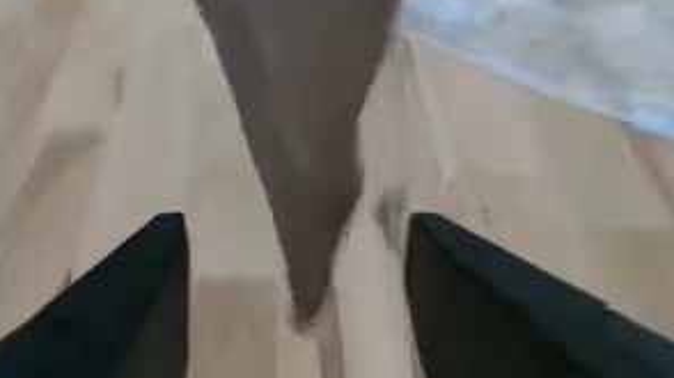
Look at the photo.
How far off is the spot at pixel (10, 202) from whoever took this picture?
Maybe 34.5 centimetres.

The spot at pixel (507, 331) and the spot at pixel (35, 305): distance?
Close to 26.8 centimetres.

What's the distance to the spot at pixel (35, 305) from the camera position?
Somewhere near 30.3 centimetres.

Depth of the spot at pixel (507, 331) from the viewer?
Approximately 8.0 centimetres.

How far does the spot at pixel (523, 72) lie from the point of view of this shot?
About 43.0 centimetres from the camera.

